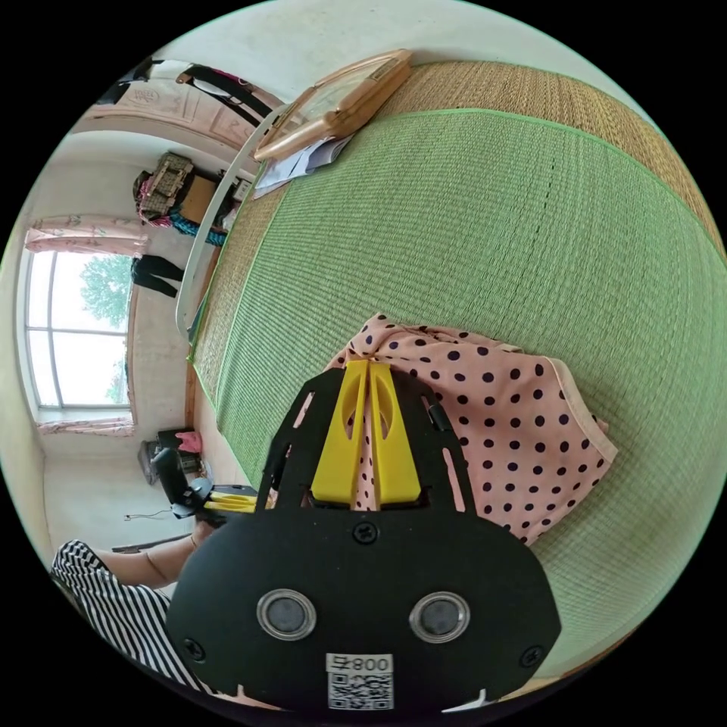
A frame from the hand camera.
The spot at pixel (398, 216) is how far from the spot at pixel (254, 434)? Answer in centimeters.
~37.1cm
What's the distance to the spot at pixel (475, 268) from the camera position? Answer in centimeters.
14.5cm from the camera.
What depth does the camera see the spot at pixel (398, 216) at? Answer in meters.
Somewhere near 0.182m.
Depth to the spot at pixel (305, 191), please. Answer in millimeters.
It's roughly 272mm from the lens.
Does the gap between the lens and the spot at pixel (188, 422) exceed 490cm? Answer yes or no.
No
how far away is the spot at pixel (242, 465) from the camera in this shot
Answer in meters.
Roughly 0.354m.
